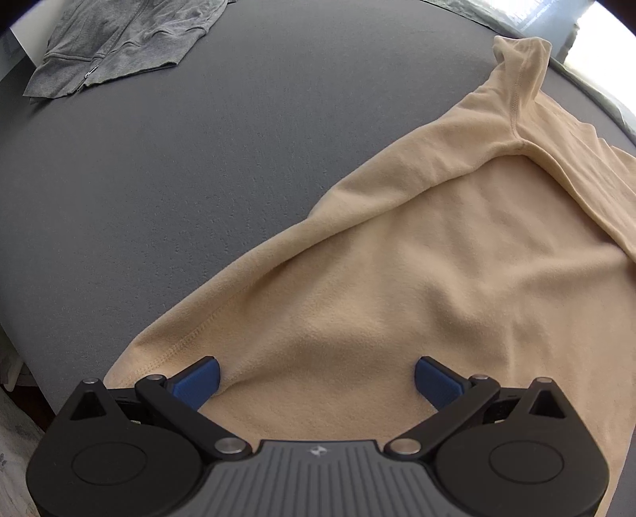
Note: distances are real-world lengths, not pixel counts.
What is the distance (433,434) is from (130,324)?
18.3cm

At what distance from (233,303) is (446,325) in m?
0.113

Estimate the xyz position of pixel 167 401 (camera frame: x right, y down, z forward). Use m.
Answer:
(-0.045, 0.033, 0.076)

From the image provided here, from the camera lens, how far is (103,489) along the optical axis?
0.037 meters

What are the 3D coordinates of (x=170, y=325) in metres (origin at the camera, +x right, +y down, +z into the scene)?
(-0.078, 0.019, 0.144)

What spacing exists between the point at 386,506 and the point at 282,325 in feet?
0.356

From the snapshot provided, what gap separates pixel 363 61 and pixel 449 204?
187 millimetres

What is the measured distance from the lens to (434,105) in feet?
0.686

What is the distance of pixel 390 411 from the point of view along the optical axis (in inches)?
5.54

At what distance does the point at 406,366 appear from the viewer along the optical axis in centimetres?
14.5

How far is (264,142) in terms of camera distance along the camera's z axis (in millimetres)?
198

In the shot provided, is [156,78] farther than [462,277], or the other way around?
[156,78]

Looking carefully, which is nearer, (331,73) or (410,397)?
(410,397)

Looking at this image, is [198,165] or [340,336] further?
[198,165]

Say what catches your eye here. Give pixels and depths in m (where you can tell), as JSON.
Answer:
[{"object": "grey bed cover", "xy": [199, 179], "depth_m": 0.191}, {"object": "grey zip-up hoodie", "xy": [119, 44]}, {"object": "beige long-sleeved shirt", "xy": [437, 259], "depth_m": 0.156}]

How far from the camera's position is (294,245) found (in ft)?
0.487

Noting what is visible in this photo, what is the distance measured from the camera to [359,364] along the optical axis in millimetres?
145

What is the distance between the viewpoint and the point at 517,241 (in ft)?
0.522
